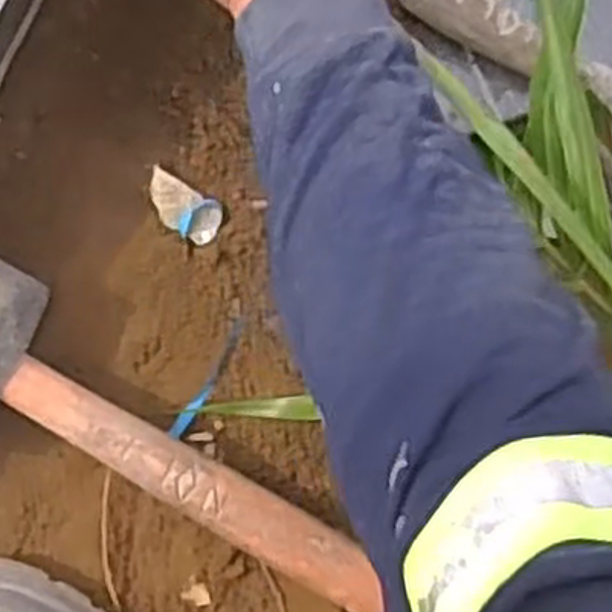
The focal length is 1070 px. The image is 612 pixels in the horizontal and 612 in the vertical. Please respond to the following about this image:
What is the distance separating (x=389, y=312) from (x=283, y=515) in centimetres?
19.6

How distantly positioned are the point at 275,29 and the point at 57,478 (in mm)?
278

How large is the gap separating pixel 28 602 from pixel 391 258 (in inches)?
10.79

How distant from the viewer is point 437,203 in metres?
0.41

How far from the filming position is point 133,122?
59.2 centimetres

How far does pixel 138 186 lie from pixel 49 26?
10.3 cm

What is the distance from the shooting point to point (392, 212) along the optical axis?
0.41 m

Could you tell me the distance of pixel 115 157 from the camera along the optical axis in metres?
0.59

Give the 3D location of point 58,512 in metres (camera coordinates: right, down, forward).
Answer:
(-0.136, 0.112, 0.586)

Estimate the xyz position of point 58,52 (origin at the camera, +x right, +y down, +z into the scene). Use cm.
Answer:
(-13.8, -14.2, 57.8)

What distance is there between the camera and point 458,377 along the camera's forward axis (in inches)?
14.72

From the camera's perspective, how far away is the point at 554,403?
366mm

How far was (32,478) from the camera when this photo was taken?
58.2 centimetres

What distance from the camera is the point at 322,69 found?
0.44 m

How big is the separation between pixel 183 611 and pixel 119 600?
0.115 ft

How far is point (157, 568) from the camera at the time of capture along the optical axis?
590 mm

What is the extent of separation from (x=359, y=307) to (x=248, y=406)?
0.21 metres

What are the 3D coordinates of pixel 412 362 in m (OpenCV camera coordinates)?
(0.036, 0.019, 0.383)
